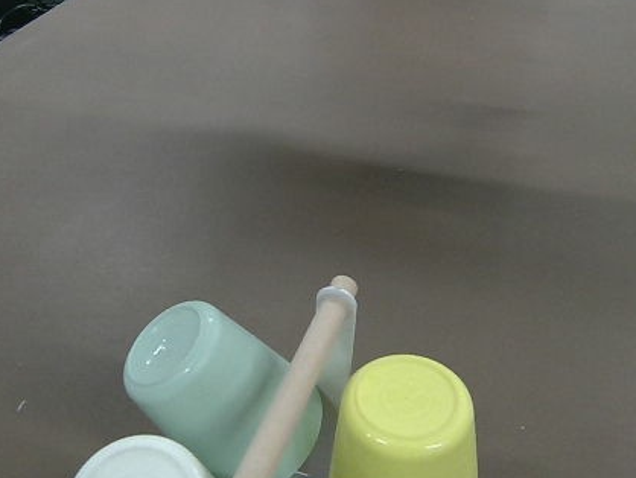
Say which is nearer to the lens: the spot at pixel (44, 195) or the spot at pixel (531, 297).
The spot at pixel (531, 297).
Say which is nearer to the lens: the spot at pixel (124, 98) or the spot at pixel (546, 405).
The spot at pixel (546, 405).
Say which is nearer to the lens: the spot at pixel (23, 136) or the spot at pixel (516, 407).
The spot at pixel (516, 407).
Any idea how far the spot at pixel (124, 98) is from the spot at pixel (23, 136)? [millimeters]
134 millimeters.
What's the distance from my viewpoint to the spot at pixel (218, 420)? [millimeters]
320 millimeters.
